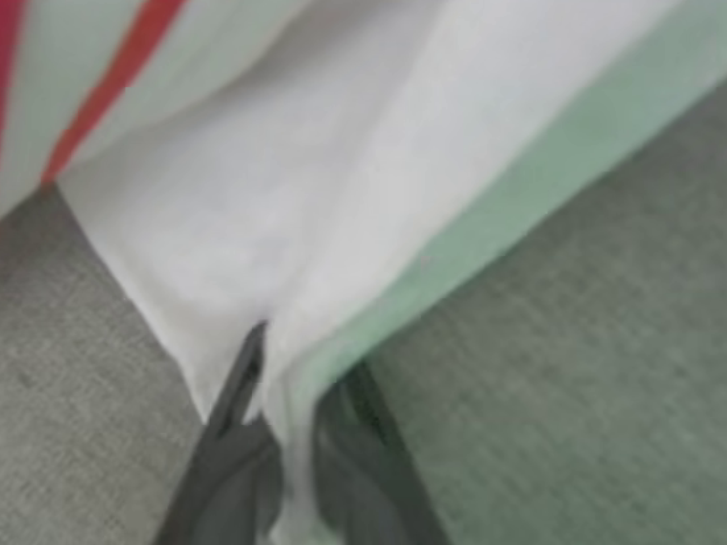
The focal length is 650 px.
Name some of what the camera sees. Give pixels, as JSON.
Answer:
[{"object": "white sleeve", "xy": [399, 99]}]

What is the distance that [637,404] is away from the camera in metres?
0.09

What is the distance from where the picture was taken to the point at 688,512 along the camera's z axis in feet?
0.29

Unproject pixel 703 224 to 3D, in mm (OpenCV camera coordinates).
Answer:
(42, -6, 85)

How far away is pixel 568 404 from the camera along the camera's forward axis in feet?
0.29

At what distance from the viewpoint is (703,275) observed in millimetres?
86

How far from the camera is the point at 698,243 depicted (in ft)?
0.28

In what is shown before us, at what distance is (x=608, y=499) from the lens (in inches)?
3.54

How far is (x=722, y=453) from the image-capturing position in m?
0.09

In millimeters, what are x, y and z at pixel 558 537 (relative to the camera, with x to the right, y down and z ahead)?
(27, 37, 91)

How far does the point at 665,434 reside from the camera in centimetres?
8.8
